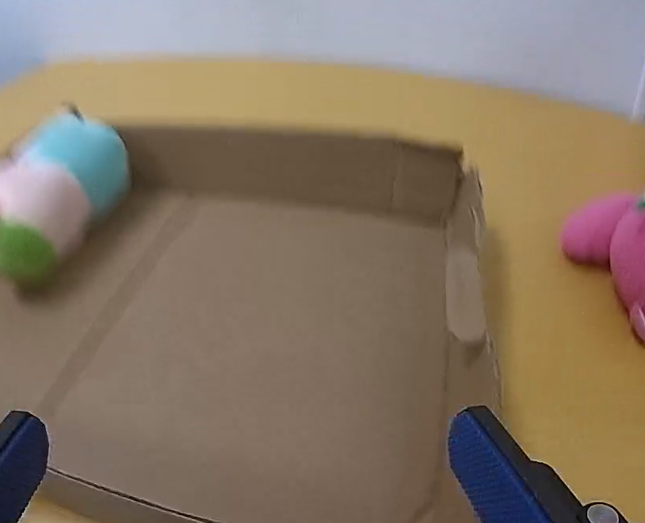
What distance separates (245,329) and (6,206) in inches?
8.67

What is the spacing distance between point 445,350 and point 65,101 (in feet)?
2.475

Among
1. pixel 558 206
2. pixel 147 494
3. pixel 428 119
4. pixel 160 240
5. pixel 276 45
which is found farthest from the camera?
pixel 276 45

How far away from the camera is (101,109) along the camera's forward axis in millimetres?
700

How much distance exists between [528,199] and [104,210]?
45.6 centimetres

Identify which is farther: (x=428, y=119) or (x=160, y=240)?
(x=428, y=119)

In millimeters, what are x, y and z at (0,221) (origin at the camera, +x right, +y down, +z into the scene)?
(-256, -33, 327)

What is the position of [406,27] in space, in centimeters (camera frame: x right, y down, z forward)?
(16.7, -42.4, 80.9)

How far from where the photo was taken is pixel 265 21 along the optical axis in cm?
84.5

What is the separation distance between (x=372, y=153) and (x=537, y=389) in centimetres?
24.9

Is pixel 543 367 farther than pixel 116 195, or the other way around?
pixel 116 195

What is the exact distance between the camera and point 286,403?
30.5cm

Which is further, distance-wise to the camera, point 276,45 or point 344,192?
point 276,45

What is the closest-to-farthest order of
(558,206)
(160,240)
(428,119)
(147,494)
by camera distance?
(147,494) → (160,240) → (558,206) → (428,119)

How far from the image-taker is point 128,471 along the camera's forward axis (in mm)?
255

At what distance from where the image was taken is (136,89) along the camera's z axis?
767 millimetres

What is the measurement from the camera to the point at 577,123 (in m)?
0.732

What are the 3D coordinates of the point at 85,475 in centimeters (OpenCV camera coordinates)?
(-13.9, 13.1, 24.9)

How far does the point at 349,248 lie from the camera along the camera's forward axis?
42.9 cm

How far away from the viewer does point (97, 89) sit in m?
0.785

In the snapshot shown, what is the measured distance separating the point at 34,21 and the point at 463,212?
1056 mm

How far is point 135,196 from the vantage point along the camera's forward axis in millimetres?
482

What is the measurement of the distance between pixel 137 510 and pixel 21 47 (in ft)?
3.879
